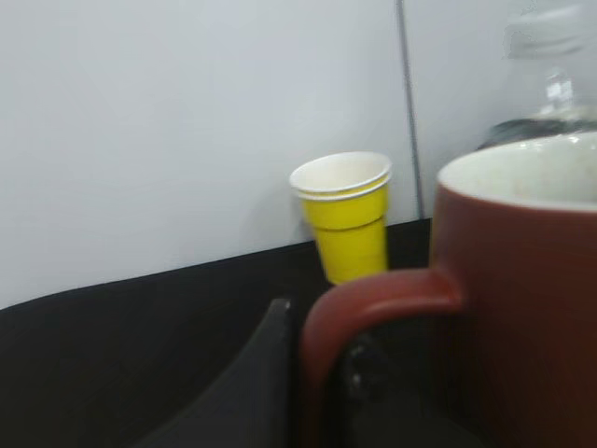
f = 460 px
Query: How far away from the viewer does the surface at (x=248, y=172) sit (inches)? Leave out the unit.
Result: 15.5
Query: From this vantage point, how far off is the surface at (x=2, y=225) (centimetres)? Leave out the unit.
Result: 39.9
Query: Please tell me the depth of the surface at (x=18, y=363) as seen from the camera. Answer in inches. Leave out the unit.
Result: 13.0
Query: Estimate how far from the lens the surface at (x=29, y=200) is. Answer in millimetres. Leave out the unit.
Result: 393
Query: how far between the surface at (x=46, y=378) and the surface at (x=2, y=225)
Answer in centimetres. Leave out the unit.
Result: 16.1
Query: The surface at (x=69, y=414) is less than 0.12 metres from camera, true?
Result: no
